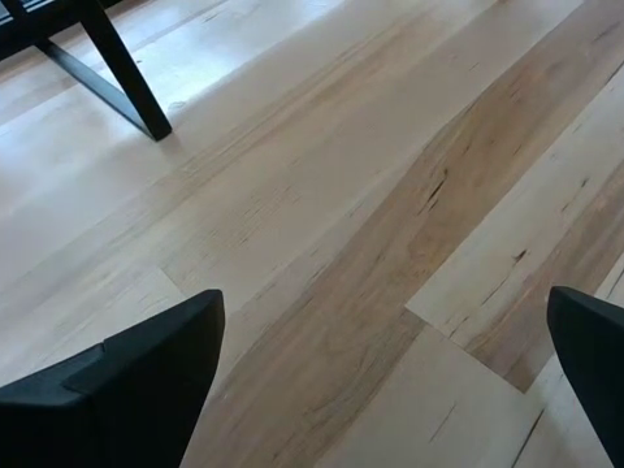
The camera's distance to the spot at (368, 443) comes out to 118 millimetres.
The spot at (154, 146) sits 229 millimetres from the camera.
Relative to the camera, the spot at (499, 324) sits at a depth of 131 millimetres.
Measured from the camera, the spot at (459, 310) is 136 millimetres away.
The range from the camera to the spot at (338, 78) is 234 millimetres.
